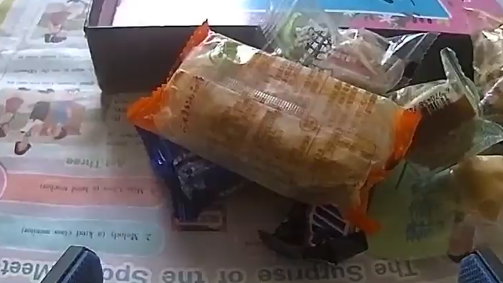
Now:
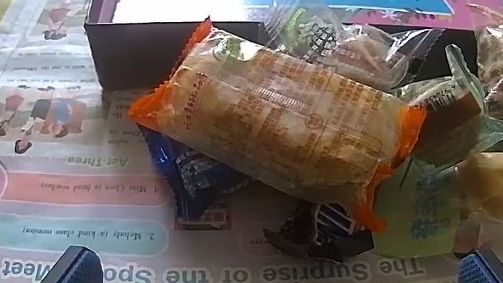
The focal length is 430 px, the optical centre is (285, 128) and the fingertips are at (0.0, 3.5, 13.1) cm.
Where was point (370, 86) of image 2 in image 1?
[364, 89]
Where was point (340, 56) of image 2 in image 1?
[335, 60]
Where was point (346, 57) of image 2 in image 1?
[341, 60]
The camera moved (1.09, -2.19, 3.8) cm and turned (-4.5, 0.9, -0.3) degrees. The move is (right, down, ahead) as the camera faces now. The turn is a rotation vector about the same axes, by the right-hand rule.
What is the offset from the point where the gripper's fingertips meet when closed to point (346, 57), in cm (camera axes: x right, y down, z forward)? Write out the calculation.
In image 1: (341, 60)
Lens distortion: small
With the camera's turn undone = (341, 60) rotated by (4.5, -0.9, 0.3) degrees = (335, 25)
Parallax in y = 25 - 57 = -32 px
Pixels from centre = 25 - 128 = -103 px
Depth = (focal length × move down - pixels from centre × move ahead) / parallax = (430 × (-2.19) - (-103) × 3.8) / (-32) = (-941.7 - (-391.4)) / (-32) = -550.3 / (-32) = 17.2 cm
Right of the camera = (x - centre x) × depth / focal length = (346 - 285) × 17.2 / 430 = 2.4 cm
Down from the camera = (y - centre y) × depth / focal length = (57 - 128) × 17.2 / 430 = -2.8 cm
From the fingertips = (right, down, depth) - fingertips = (2.4, -2.8, 17.2) - (0.0, 3.5, 13.1) = (2.4, -6.3, 4.1) cm
Would closing now pinch that exact spot? no
